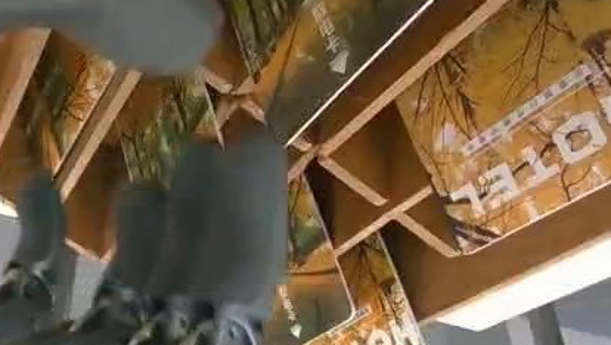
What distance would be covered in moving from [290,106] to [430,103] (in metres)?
0.040

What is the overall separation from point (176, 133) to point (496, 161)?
0.289 ft

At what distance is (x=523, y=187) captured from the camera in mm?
149

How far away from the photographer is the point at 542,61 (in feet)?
0.486

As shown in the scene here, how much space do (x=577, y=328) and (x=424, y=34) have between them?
9.500 feet

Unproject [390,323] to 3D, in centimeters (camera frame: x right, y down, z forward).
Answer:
(2.6, 4.7, 20.1)

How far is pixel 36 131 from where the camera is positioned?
0.753 ft

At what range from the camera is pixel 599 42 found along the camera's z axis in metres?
0.139

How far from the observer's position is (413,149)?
18.1cm

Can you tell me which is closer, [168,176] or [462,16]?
[462,16]

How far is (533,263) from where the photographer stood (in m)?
0.171

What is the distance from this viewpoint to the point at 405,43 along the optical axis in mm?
155

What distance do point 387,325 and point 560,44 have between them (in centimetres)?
9.7

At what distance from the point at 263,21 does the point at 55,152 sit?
0.330 feet

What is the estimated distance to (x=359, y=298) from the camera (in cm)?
21.1

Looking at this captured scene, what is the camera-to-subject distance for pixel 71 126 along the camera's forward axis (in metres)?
0.206

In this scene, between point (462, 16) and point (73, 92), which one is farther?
point (73, 92)

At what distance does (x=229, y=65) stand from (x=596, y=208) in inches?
3.75

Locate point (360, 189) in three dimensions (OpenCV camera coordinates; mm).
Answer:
(14, 5, 179)

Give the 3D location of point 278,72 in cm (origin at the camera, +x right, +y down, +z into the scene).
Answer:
(-0.7, -2.3, 15.3)

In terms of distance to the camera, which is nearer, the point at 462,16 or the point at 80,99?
the point at 462,16
